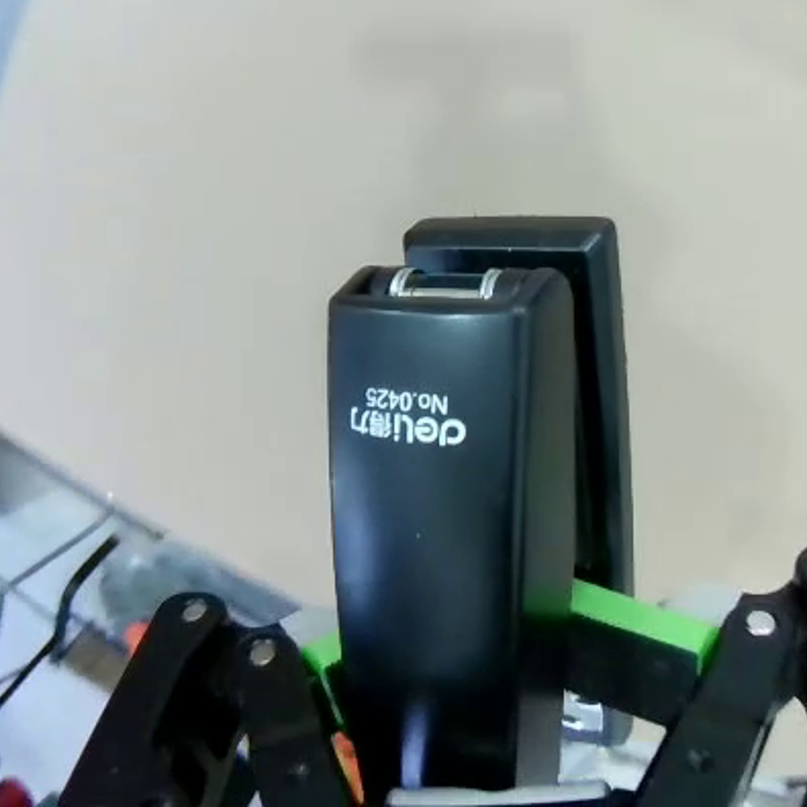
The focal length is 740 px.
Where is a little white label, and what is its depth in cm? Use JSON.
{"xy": [403, 417], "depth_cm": 9.0}
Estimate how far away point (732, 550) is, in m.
0.328
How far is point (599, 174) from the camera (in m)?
0.283
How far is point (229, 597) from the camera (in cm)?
142.0
